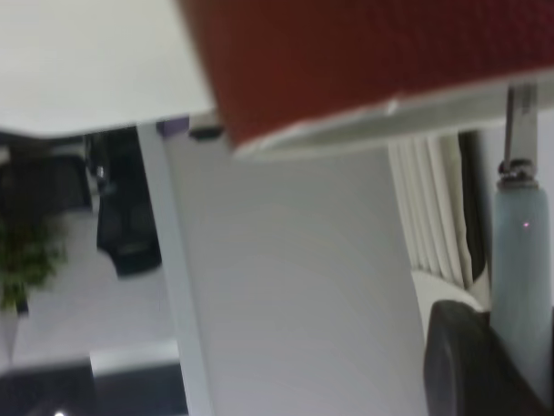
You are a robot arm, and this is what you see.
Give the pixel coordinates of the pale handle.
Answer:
[522, 264]
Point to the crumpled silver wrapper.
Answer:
can't see any crumpled silver wrapper
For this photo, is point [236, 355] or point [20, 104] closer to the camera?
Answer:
point [20, 104]
